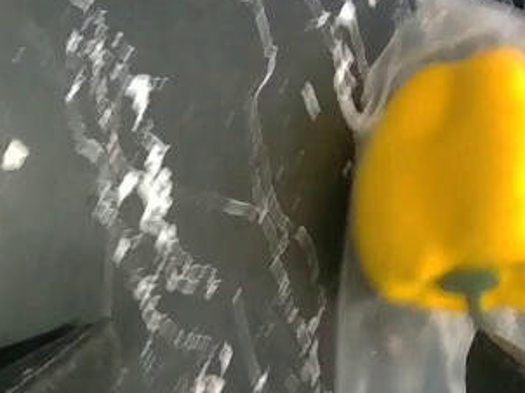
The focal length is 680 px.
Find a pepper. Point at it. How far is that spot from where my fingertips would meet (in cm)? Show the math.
Where the fingertips would meet: pixel (283, 345), depth: about 14.9 cm
Pepper: pixel (468, 183), depth: about 19.4 cm
Ahead = object depth - fingertip depth = 19.4 - 14.9 = 4.5 cm
Right of the fingertips: about 5.2 cm
Down from the fingertips: about -4.0 cm
Total distance = sqrt(ahead^2 + right^2 + down^2) = sqrt(4.5^2 + 5.2^2 + (-4.0)^2) = 8.0 cm
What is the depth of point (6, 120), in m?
0.136
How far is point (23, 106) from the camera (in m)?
0.139
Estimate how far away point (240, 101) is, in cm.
18.9
